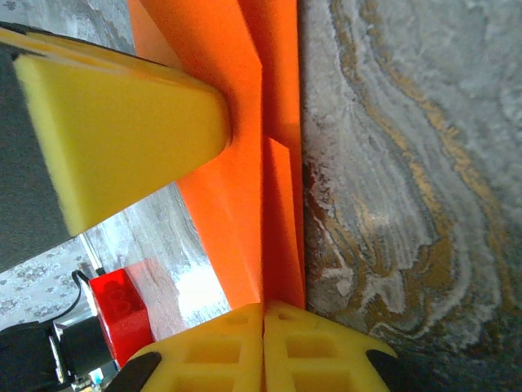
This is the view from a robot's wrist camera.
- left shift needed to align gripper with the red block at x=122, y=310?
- Yep
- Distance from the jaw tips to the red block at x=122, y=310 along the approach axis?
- Something like 13.1 cm.
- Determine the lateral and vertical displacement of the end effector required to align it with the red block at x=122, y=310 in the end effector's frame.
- The gripper should go 11.8 cm left and 12.8 cm down.
